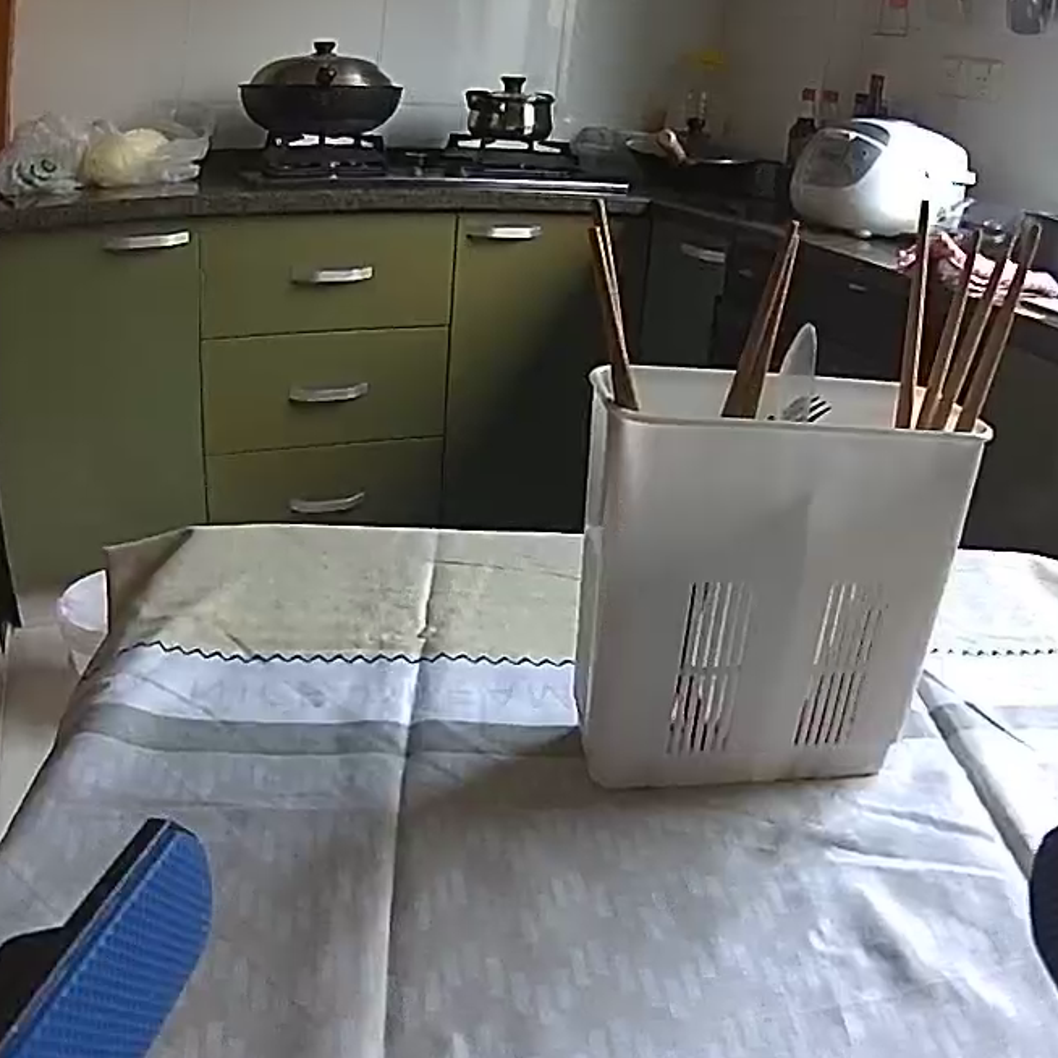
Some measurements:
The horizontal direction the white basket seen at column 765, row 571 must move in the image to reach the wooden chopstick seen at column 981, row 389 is right.
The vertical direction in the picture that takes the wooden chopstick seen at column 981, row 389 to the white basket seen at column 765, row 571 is down.
